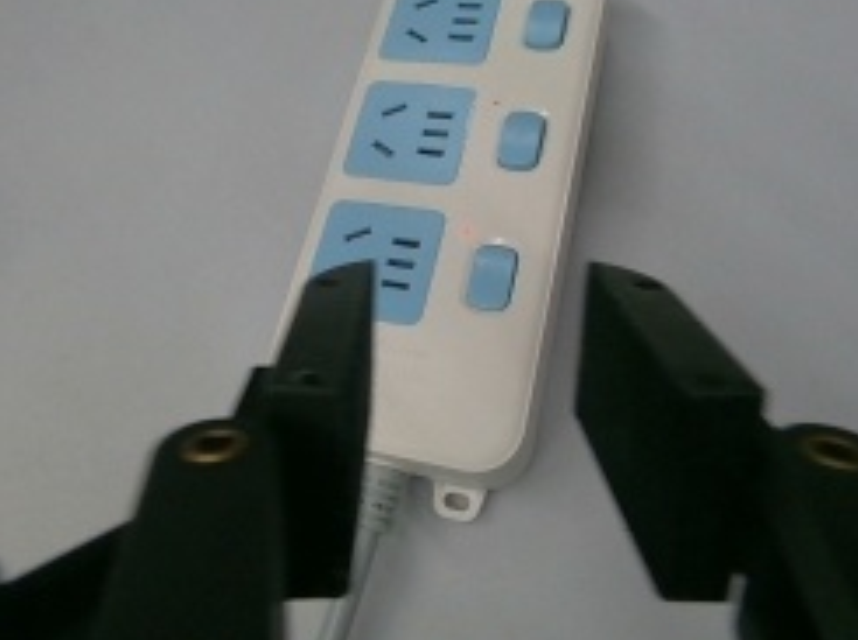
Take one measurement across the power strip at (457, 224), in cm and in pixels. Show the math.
Real size: about 6.9 cm
Endpoints: (322, 201), (563, 243)
Size in pixels = sqrt((563 - 322)^2 + (243 - 201)^2) = 245 px
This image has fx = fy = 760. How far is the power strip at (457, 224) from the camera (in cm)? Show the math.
Distance = focal length * real size / size in pixels = 760 * 6.9 / 245 = 21.4 cm
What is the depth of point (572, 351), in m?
0.22
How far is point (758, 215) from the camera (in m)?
0.22
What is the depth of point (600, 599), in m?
0.19
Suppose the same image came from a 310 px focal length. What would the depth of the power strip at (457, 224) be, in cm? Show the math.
Distance = focal length * real size / size in pixels = 310 * 6.9 / 245 = 8.7 cm
